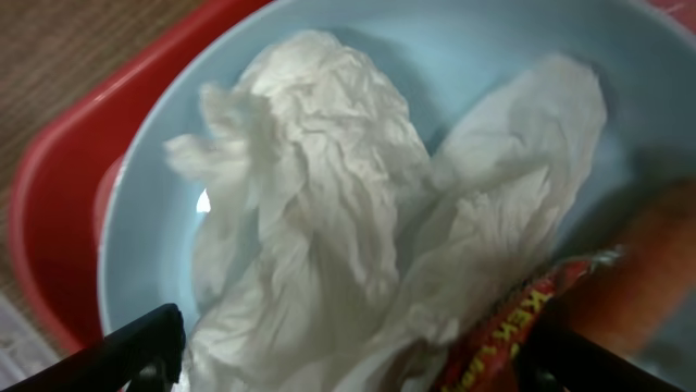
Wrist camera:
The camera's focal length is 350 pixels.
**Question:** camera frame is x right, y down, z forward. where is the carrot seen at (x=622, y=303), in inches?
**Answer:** (2.8, 1.1, 3.6)

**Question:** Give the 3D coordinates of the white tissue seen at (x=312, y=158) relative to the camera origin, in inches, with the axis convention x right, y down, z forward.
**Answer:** (-0.3, -0.4, 3.3)

